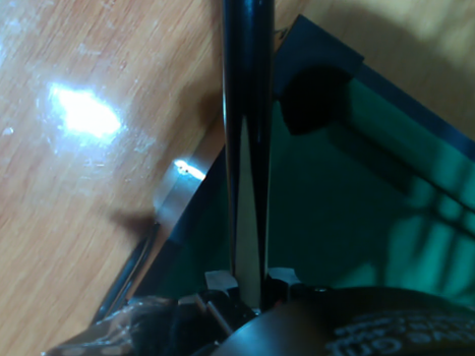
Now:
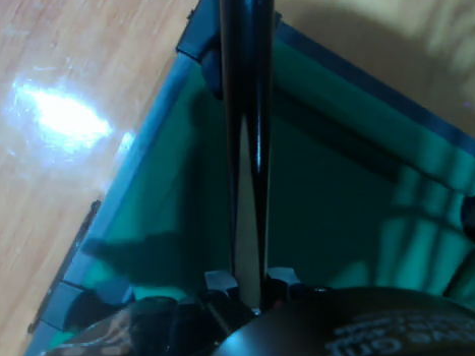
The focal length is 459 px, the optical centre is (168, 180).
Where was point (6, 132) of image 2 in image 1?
[70, 148]
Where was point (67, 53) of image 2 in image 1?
[135, 74]
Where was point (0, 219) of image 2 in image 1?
[57, 232]
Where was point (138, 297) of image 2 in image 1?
hidden
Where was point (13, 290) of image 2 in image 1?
[64, 303]
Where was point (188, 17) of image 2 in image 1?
hidden
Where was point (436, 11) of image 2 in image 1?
out of view
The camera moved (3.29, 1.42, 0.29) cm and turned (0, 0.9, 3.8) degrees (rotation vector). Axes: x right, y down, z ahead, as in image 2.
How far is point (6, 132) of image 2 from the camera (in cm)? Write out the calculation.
Match in image 1: (70, 148)
Lens distortion: small
Corrected for the turn = (70, 148) rotated by (0, -0.9, -3.8) degrees = (61, 155)
Shift in x = 61 - 6 = 55 px
Pixels from centre = 61 - 168 = -107 px
Depth = (focal length * move right - pixels from centre * move ahead) / shift = (459 * 3.29 - (-107) * 0.29) / 55 = (1510.11 - (-31.03)) / 55 = 1541.14 / 55 = 28.0 cm
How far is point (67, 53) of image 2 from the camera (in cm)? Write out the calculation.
Match in image 1: (135, 74)
Lens distortion: small
Corrected for the turn = (135, 74) rotated by (0, -0.9, -3.8) degrees = (121, 77)
Shift in x = 121 - 67 = 54 px
Pixels from centre = 121 - 168 = -47 px
Depth = (focal length * move right - pixels from centre * move ahead) / shift = (459 * 3.29 - (-47) * 0.29) / 54 = (1510.11 - (-13.63)) / 54 = 1523.74 / 54 = 28.2 cm
